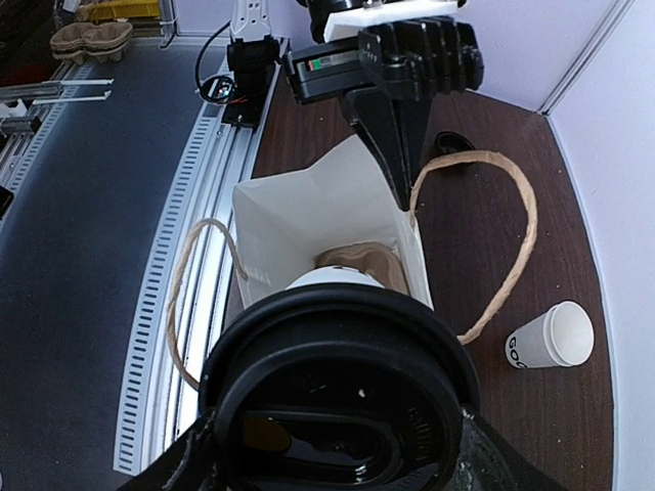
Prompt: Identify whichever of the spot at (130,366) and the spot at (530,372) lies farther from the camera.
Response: the spot at (530,372)

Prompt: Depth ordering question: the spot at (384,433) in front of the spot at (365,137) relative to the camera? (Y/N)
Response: Y

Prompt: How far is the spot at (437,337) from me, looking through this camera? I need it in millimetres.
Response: 91 mm

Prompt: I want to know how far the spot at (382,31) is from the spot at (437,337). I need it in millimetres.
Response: 91 mm

